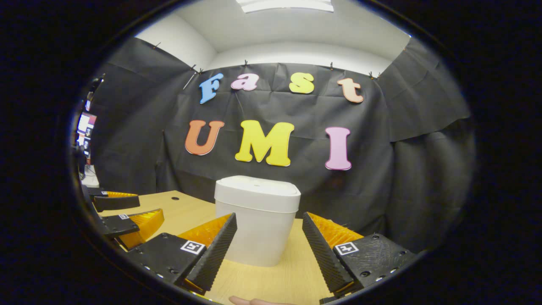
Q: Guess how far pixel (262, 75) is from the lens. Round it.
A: About 0.95 metres from the camera.
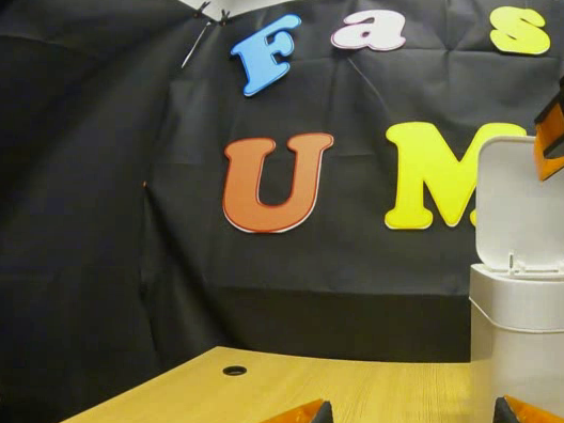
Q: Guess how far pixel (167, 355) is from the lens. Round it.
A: About 0.93 metres from the camera.
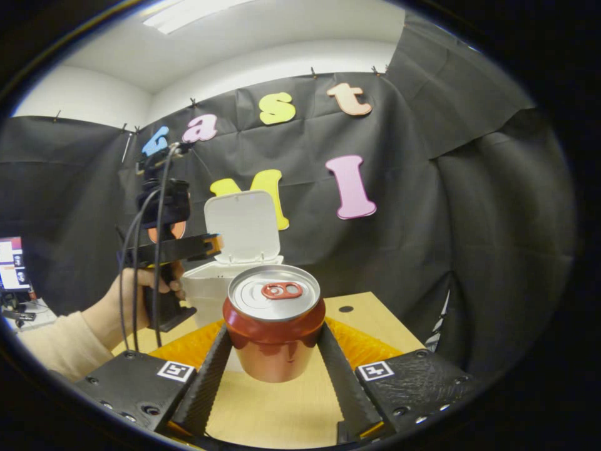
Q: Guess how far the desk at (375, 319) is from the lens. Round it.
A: About 0.54 metres from the camera.
